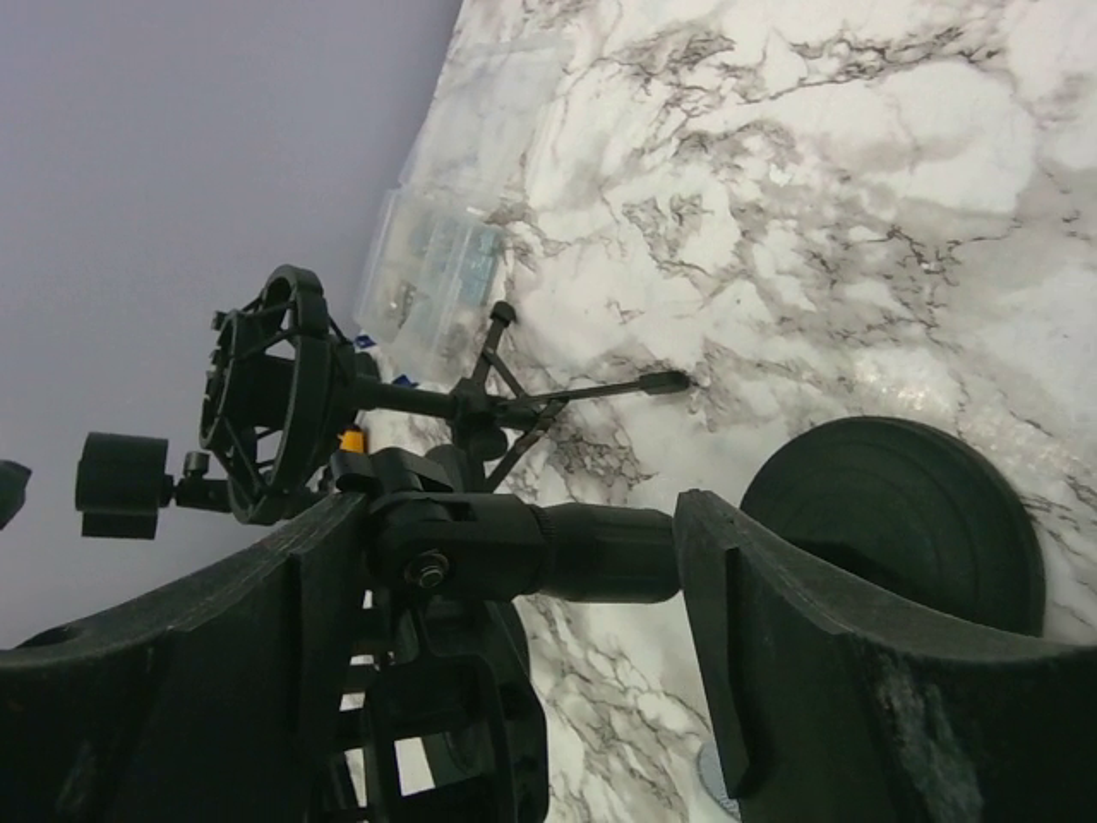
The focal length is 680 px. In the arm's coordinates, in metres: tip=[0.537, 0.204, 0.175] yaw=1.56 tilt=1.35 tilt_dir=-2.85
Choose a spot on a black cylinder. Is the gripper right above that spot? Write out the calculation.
Black cylinder: pixel (611, 556)
Where the gripper would land: (865, 550)
Error right in the picture ≈ -0.010 m
Error up in the picture ≈ -0.008 m
Picture right, in the arm's axes = (cos(yaw), sin(yaw)) = (cos(1.56), sin(1.56)) = (0.011, 1.000)
Picture up, in the arm's axes = (-sin(yaw), cos(yaw)) = (-1.000, 0.011)
Move = error right × picture right + error up × picture up = -0.010 × (0.011, 1.000) + (-0.008) × (-1.000, 0.011) = (0.008, -0.010) m
Goal = tip + move = (0.537, 0.204) + (0.008, -0.010) = (0.545, 0.194) m
Length of the move = √(0.008² + (-0.010)²) = 0.013 m
Lined up (within 0.02 m)? 0.013 < 0.02, so yes
